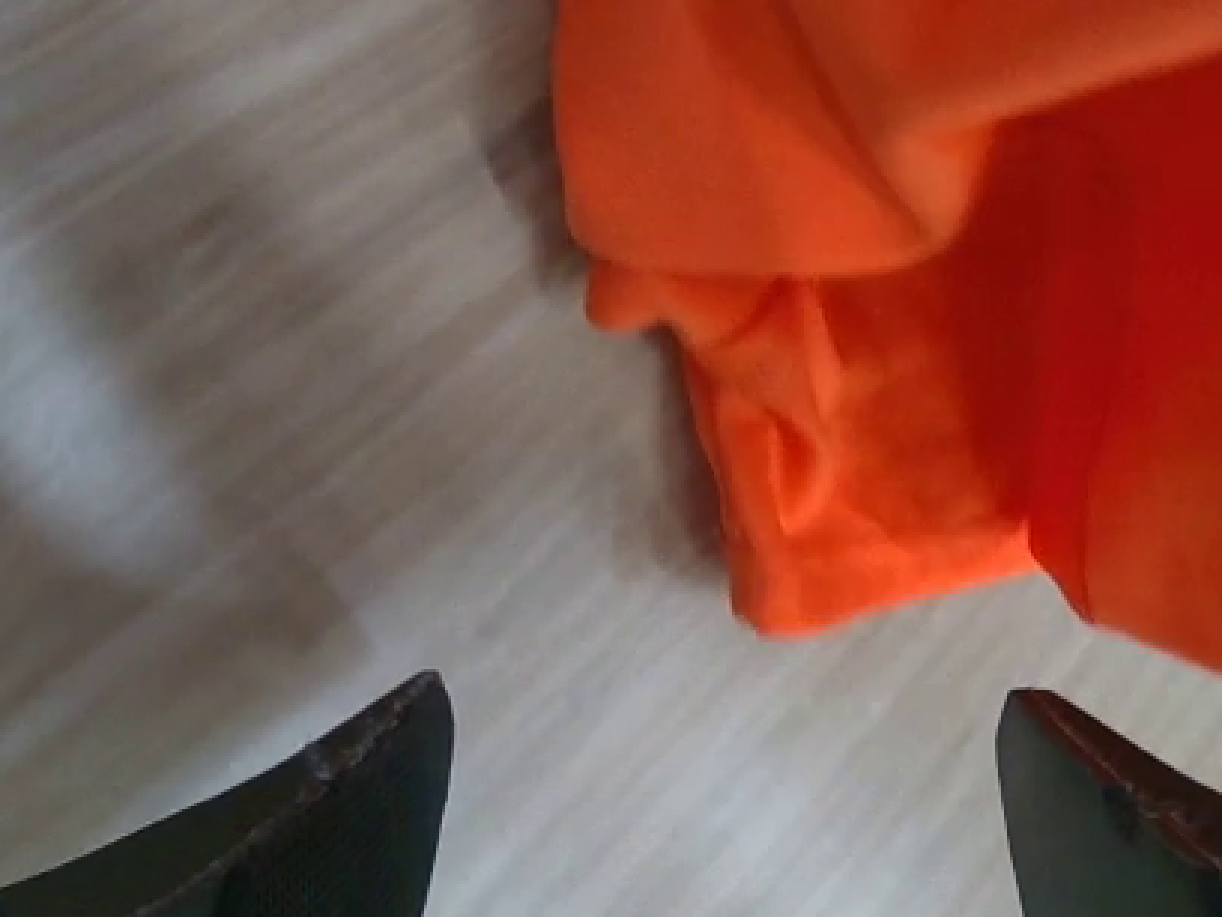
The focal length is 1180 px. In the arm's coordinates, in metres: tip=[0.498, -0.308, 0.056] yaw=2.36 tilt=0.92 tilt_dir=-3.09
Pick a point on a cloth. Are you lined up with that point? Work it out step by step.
Cloth: at (984, 315)
Where the gripper would land if it went straight down: (565, 627)
Offset right in the picture ≈ 0.058 m
Offset up in the picture ≈ 0.045 m
Picture right, in the arm's axes = (cos(yaw), sin(yaw)) = (cos(2.36), sin(2.36)) = (-0.710, 0.704)
Picture up, in the arm's axes = (-sin(yaw), cos(yaw)) = (-0.704, -0.710)
Move = offset right · picture right + offset up · picture up = 0.058 · (-0.710, 0.704) + 0.045 · (-0.704, -0.710) = (-0.073, 0.009) m
Target = tip + move = (0.498, -0.308) + (-0.073, 0.009) = (0.425, -0.299) m
Distance to move = √((-0.073)² + 0.009²) = 0.074 m
Lined up (within 0.02 m)? 0.074 ≥ 0.02, so no
